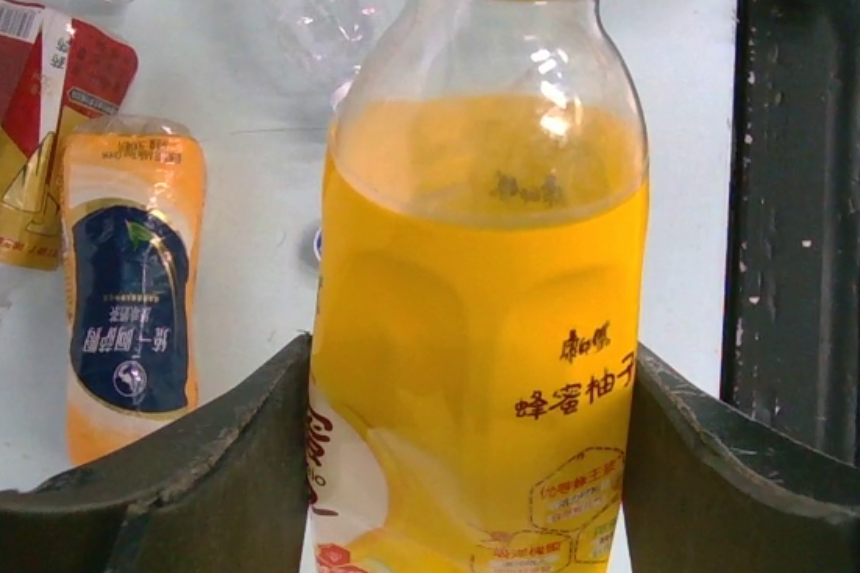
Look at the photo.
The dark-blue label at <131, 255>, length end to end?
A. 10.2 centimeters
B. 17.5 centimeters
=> A
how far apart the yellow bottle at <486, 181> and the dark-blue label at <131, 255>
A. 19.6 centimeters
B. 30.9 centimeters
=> B
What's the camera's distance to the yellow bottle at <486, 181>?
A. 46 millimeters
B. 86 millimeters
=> B
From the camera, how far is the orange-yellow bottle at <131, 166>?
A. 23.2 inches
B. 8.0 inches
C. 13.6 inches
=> C
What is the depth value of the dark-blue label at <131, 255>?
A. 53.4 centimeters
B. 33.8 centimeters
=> B
